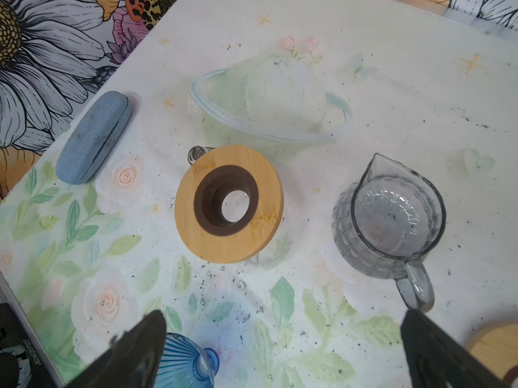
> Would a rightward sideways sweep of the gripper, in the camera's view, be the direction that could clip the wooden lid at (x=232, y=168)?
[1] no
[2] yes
[1] no
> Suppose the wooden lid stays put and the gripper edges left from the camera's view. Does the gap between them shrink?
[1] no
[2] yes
[2] yes
